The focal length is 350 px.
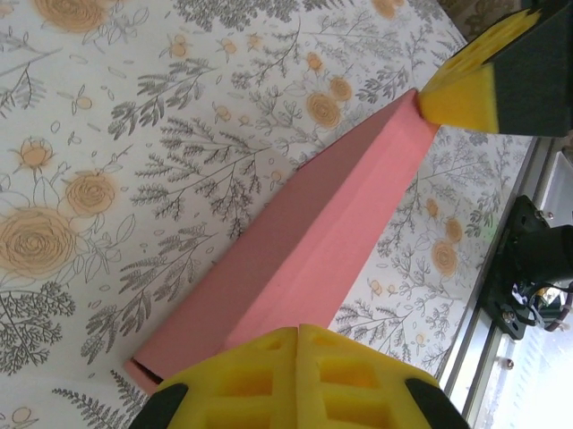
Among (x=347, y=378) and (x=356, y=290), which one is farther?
(x=356, y=290)

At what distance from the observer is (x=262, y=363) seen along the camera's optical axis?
7.2cm

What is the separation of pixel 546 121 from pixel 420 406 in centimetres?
17.0

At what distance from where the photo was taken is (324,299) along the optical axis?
131mm

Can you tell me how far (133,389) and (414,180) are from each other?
0.326 metres

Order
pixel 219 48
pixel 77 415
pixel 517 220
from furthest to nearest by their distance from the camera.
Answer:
pixel 517 220
pixel 219 48
pixel 77 415

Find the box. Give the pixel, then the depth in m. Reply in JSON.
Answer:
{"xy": [331, 223], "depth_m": 0.142}

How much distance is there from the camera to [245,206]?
0.899ft

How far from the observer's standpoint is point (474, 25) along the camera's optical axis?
0.567 meters

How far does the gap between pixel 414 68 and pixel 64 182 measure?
0.415 metres

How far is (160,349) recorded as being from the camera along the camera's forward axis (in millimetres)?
174

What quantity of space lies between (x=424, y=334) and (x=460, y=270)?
0.311ft

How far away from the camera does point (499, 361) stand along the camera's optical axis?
0.372 m

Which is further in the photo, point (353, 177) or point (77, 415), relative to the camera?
point (77, 415)

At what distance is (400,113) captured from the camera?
186mm

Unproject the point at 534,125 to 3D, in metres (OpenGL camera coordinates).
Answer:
(0.120, 0.044, -0.168)

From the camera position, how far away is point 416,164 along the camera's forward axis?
18.3cm

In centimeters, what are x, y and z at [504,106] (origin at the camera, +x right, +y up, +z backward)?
(10.3, 5.2, -16.6)
